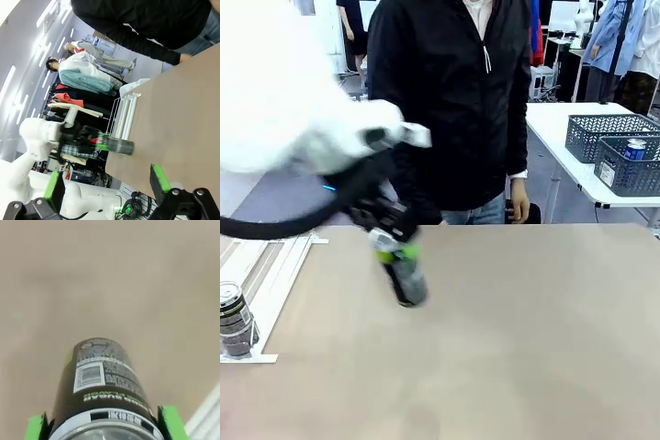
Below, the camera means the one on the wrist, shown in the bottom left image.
In the real scene, the point at (95, 290) and the can at pixel (103, 375) are separated by 23.9 centimetres, point to point.
Comparing the point at (139, 422) with the point at (141, 277), the nearer to the camera is the point at (139, 422).
The can at pixel (103, 375) appears at a camera distance of 14.8 centimetres.
Of the two, the point at (186, 250) and the point at (78, 386), the farther is the point at (186, 250).
The distance from the camera to the point at (95, 290) is 37.6 centimetres.
The distance from the camera to the point at (4, 283) is 35.4 centimetres.
From the viewpoint of this photo, the point at (41, 382) is 36.6 centimetres away.
